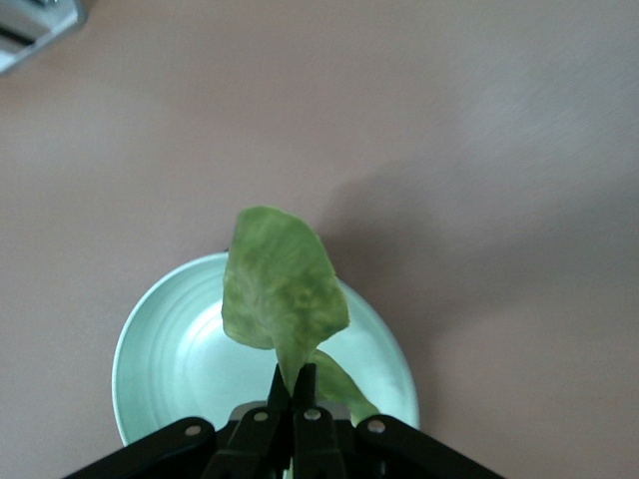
**Question:** From the camera, how far is the leaf seen at 282,291 (mm)? A rough figure will do.
**Answer:** 148 mm

**Question:** From the camera, how far is the mint plate seen at 171,360 (mm)? A rough figure will do.
**Answer:** 269 mm

**Question:** From the camera, how far is the spot at 99,349 (mm)? A rough figure will do.
**Answer:** 289 mm

**Question:** From the camera, how far is the spot at 463,138 (mm)? A rough figure will do.
**Answer:** 222 mm

**Question:** From the camera, how far is the spot at 74,34 (mm)? A rough figure will do.
**Answer:** 264 mm

**Question:** From the camera, how far is the spot at 90,254 (mm)? A rough figure will do.
**Answer:** 281 mm

**Question:** dist the leaf seen at 282,291 to the mint plate seen at 171,360 (mm)? A rough figure will do.
**Answer:** 164 mm

**Question:** Checking: how far is the spot at 418,345 from the spot at 74,34 (mm)? A rough figure will do.
**Answer:** 312 mm

